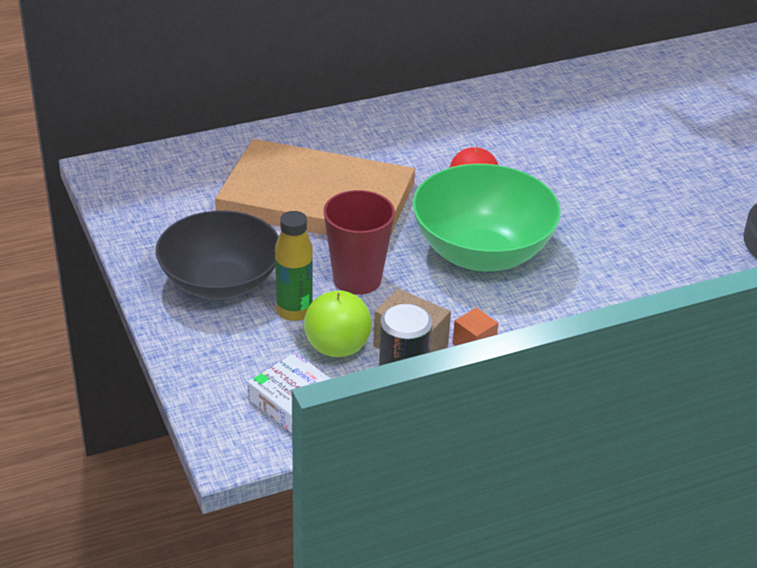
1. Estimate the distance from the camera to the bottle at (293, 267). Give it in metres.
1.60 metres
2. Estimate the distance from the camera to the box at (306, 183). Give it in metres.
1.82 metres
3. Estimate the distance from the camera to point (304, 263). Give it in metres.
1.60 metres
